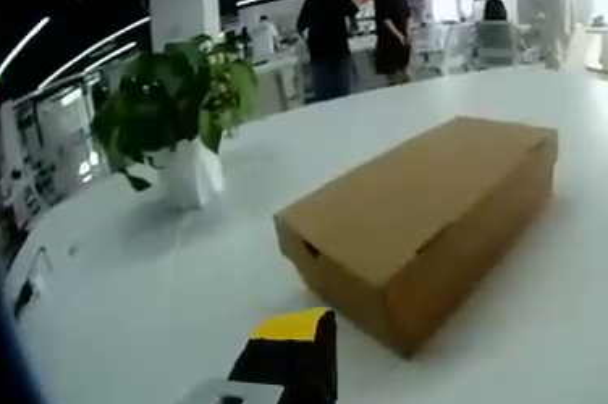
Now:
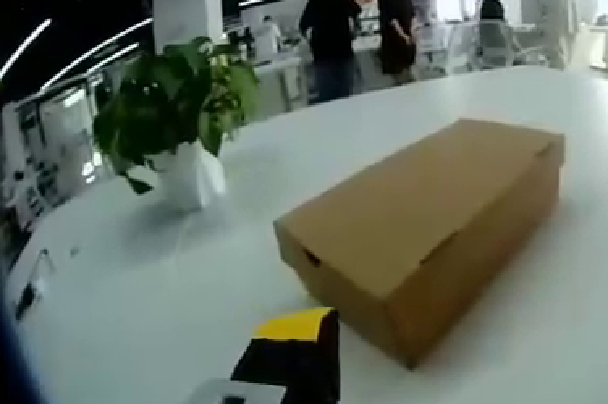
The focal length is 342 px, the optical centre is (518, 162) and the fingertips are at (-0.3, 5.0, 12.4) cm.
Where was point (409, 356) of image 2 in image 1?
[405, 346]
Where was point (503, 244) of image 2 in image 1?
[494, 239]
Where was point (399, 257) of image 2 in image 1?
[396, 247]
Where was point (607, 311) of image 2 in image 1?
[600, 305]
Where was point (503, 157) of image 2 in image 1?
[496, 153]
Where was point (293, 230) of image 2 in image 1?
[292, 222]
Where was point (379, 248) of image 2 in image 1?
[376, 238]
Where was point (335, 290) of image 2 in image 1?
[333, 281]
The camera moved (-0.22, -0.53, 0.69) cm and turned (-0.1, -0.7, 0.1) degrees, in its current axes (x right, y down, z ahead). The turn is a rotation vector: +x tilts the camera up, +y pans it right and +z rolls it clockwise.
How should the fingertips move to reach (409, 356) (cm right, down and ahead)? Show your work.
Match in image 1: (405, 346)
Lens distortion: too large to triangulate
Depth ~ 21.5 cm
Right of the camera ~ -8.1 cm
Down from the camera ~ 14.4 cm
Offset = (right, down, depth) - fingertips = (-8.1, 14.4, 21.5) - (-0.3, 5.0, 12.4) = (-7.8, 9.4, 9.1) cm
Is that point where the fingertips would close? no
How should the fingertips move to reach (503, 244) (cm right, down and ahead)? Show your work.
Match in image 1: (494, 239)
Lens distortion: small
With the camera's turn undone = (494, 239) rotated by (0.1, 0.7, -0.1) degrees = (498, 238)
Parallax in y = 238 - 244 = -6 px, too small to triangulate
Depth ~ 32.0 cm
Right of the camera ~ -1.4 cm
Down from the camera ~ 7.9 cm
Offset = (right, down, depth) - fingertips = (-1.4, 7.9, 32.0) - (-0.3, 5.0, 12.4) = (-1.1, 2.9, 19.6) cm
Is that point where the fingertips would close? no
